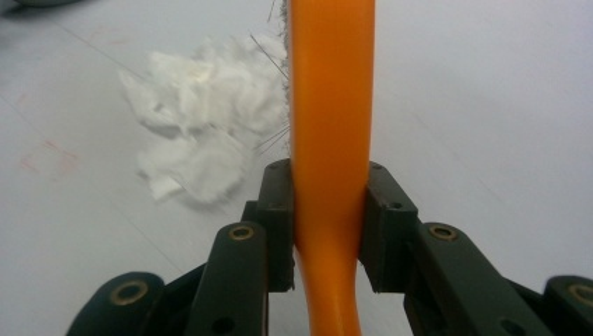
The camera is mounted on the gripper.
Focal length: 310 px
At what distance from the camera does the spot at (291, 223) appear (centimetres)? The depth is 8 cm.
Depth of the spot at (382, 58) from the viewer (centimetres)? Close to 25 cm.
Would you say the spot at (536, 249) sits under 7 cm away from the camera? No.
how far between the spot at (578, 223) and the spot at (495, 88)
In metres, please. About 0.10 m apart.
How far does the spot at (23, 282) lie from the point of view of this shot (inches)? 8 in, roughly.
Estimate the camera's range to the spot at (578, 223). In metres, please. 0.17 m.
